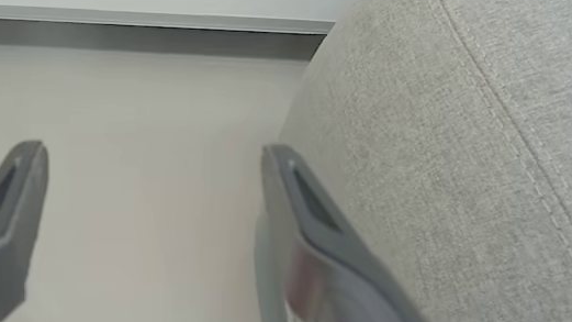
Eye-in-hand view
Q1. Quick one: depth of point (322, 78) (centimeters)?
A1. 35.7 centimeters or so.

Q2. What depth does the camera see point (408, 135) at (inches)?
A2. Approximately 10.8 inches.

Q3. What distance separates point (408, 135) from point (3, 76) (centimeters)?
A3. That's roughly 53.7 centimeters.

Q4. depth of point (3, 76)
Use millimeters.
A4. Looks like 615 millimeters.

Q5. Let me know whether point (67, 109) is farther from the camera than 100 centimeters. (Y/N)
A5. N

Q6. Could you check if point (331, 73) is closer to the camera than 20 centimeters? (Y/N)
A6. N

